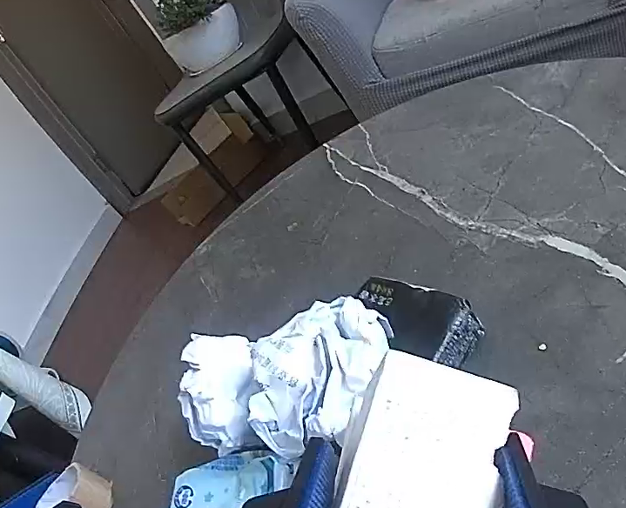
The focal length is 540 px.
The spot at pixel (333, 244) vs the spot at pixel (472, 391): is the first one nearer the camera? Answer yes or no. no
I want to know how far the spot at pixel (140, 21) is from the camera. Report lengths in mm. 2637
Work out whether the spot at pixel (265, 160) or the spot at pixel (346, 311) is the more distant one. spot at pixel (265, 160)
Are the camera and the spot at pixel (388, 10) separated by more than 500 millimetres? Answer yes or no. yes
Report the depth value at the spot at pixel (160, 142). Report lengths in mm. 2671
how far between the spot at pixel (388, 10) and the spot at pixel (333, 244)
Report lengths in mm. 1033
